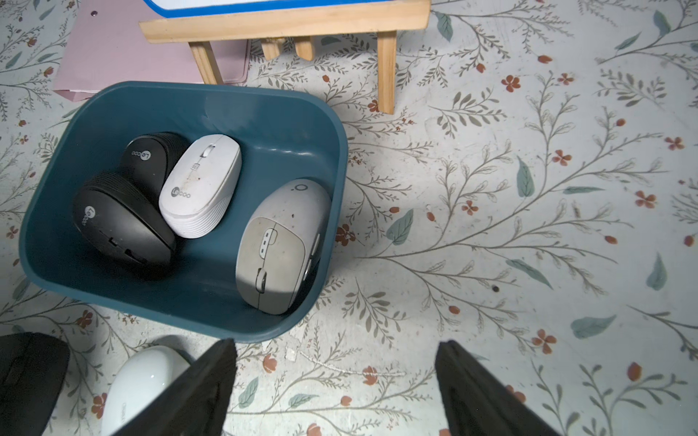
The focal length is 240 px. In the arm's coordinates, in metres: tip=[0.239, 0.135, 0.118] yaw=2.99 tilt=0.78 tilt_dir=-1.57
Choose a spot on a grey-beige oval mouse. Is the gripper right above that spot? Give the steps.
Grey-beige oval mouse: pixel (282, 244)
Where the gripper would land: (359, 323)
Offset right in the picture ≈ -0.053 m
Offset up in the picture ≈ 0.054 m
Picture right, in the arm's axes = (cos(yaw), sin(yaw)) = (cos(2.99), sin(2.99)) = (-0.989, 0.151)
Picture up, in the arm's axes = (-sin(yaw), cos(yaw)) = (-0.151, -0.989)
Move = offset right · picture right + offset up · picture up = -0.053 · (-0.989, 0.151) + 0.054 · (-0.151, -0.989) = (0.044, -0.061) m
Goal = tip + move = (0.239, 0.135) + (0.044, -0.061) = (0.283, 0.074) m
Length of the move = √(0.044² + (-0.061)²) = 0.075 m
Lined up (within 0.02 m)? 0.075 ≥ 0.02, so no
